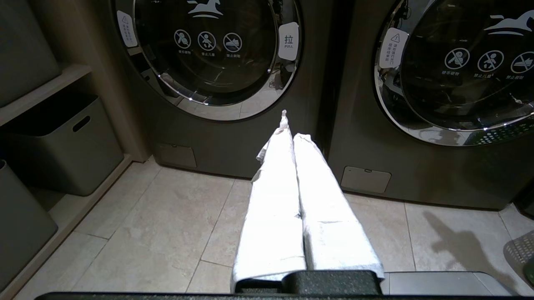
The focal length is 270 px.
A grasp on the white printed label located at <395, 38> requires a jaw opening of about 56 millimetres.
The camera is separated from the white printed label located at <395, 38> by 673 millimetres.
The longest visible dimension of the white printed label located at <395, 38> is 94 millimetres.
